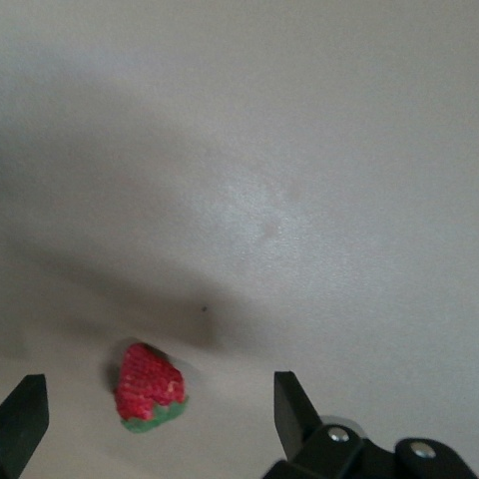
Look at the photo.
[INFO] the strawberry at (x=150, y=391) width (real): 1.1 in
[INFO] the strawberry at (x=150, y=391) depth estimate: 6.3 in
